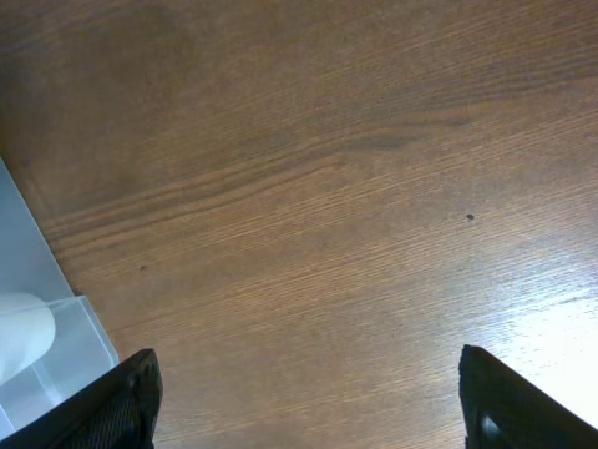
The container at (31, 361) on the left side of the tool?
Yes.
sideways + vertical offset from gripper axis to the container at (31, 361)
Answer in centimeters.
left 21.3, down 15.9
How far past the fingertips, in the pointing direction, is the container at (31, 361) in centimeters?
16.9
